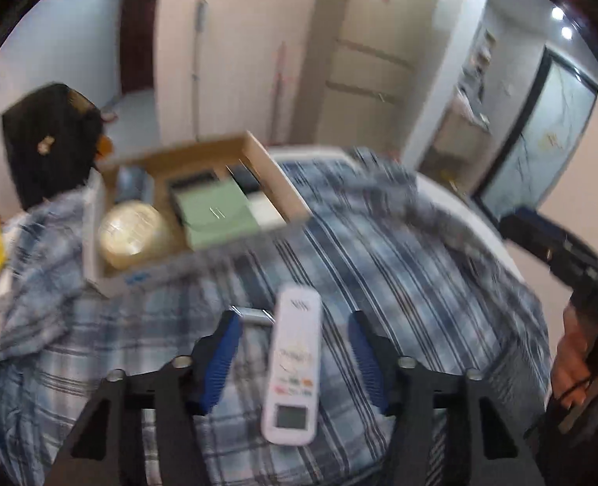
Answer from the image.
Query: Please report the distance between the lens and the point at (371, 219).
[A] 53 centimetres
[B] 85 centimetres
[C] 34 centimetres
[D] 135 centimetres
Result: C
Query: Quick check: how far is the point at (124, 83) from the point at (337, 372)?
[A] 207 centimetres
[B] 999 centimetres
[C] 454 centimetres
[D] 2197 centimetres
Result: C
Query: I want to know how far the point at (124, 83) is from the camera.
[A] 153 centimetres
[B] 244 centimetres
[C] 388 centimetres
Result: B
